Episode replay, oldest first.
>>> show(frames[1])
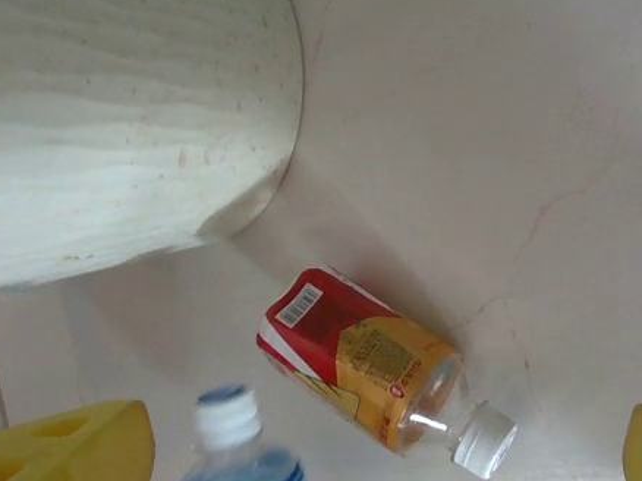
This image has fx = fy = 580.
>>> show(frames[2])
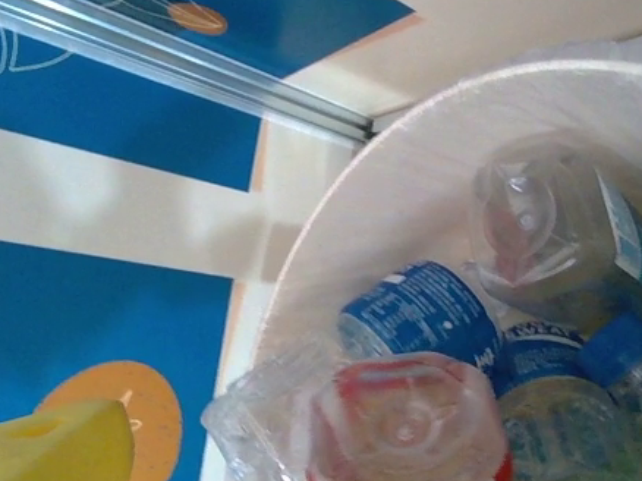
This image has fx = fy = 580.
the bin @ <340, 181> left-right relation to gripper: Left
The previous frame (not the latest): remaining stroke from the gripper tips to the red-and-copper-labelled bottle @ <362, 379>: 5.5 inches
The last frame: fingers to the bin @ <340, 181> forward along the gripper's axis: 6.0 inches
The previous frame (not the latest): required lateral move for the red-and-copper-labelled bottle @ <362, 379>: Left
